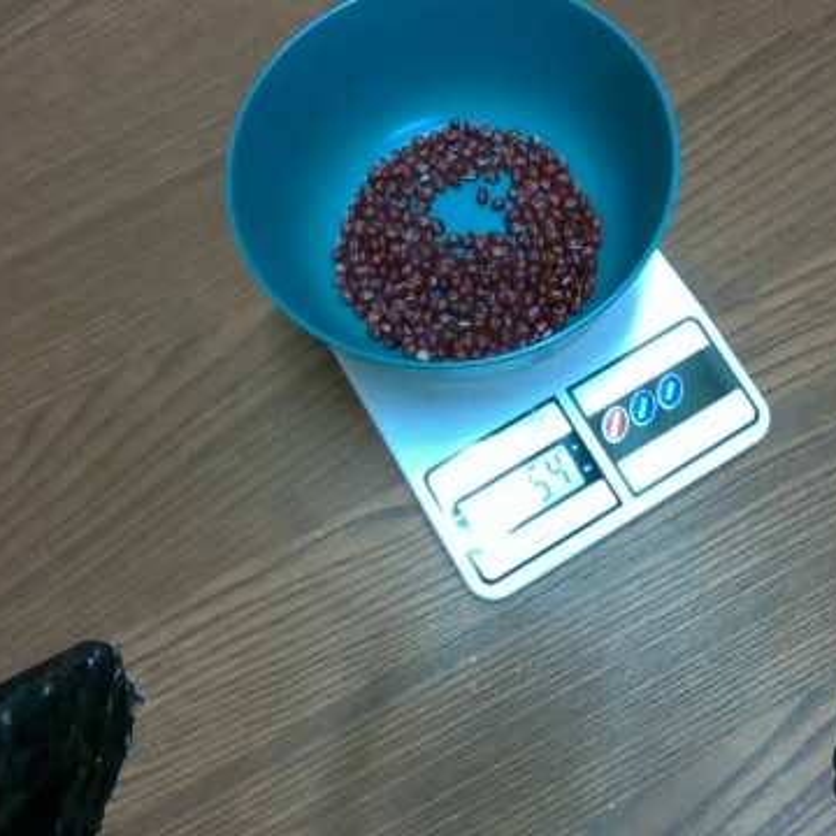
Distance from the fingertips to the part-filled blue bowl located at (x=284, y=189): 26.3 centimetres.
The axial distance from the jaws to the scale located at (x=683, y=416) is 22.6 centimetres.
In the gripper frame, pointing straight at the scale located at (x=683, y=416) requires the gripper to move down.
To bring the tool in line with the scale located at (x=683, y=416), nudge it right.
